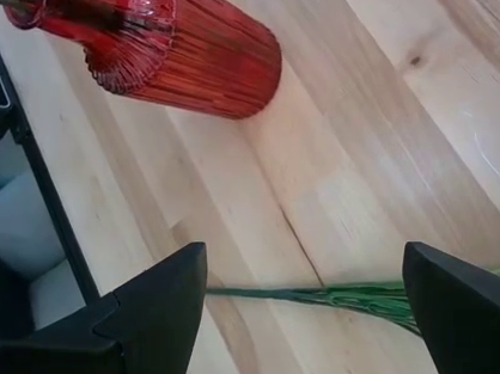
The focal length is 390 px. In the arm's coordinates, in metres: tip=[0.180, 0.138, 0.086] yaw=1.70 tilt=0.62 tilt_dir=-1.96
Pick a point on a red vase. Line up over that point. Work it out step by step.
Red vase: pixel (178, 38)
Spot straight below the gripper: (403, 222)
Gap right in the image ~ -0.070 m
Gap up in the image ~ 0.079 m
Image right, in the arm's axes = (cos(yaw), sin(yaw)) = (cos(1.70), sin(1.70)) = (-0.129, 0.992)
Image up, in the arm's axes = (-sin(yaw), cos(yaw)) = (-0.992, -0.129)
Move = gap right * image right + gap up * image up = -0.070 * (-0.129, 0.992) + 0.079 * (-0.992, -0.129) = (-0.069, -0.080) m
Target = tip + move = (0.180, 0.138) + (-0.069, -0.080) = (0.111, 0.058) m
Length of the move = sqrt((-0.069)**2 + (-0.080)**2) = 0.106 m
Lined up to begin with (within 0.02 m)? 0.106 >= 0.02, so no
